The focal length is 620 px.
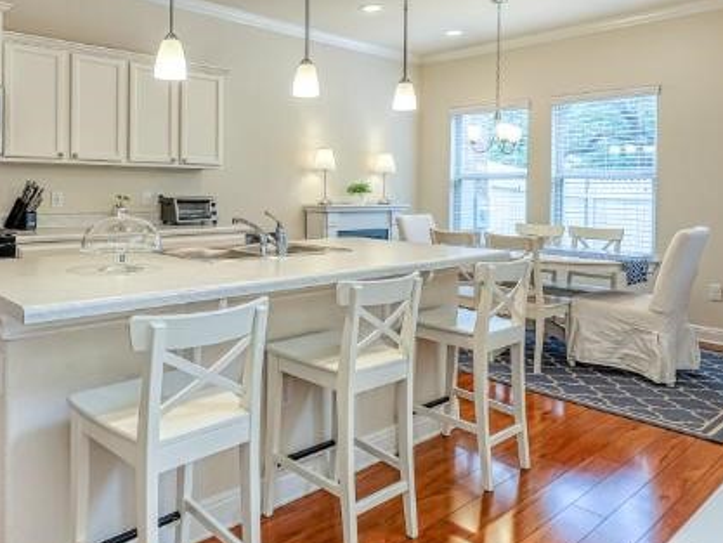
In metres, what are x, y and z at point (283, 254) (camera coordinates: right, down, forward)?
(-0.38, -0.10, 2.72)

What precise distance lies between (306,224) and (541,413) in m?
2.99

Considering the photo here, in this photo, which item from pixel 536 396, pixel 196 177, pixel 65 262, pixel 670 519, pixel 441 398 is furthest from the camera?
pixel 196 177

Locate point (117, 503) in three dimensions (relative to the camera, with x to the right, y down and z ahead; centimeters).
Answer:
(-82, 74, 204)

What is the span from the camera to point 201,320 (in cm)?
155

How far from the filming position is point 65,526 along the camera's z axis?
1926mm

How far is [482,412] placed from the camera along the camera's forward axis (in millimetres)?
2722

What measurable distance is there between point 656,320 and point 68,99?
4122mm

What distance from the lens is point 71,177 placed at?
418 cm

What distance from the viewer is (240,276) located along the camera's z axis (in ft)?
6.81

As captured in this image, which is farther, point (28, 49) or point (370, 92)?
point (370, 92)

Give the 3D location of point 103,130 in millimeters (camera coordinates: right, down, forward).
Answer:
(-1848, -1001, 4037)

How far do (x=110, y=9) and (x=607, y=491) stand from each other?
429 cm

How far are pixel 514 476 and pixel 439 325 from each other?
74cm

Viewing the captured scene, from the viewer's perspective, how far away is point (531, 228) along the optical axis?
590 cm

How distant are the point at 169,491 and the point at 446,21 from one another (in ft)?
15.7

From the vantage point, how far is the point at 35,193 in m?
3.94

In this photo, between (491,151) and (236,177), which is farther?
(491,151)

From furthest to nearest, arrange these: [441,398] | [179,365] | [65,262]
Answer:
[441,398] → [65,262] → [179,365]

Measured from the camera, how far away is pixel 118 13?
14.1 ft

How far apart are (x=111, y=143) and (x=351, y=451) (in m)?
2.98

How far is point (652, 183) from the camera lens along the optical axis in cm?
569

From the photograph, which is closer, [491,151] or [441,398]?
[441,398]
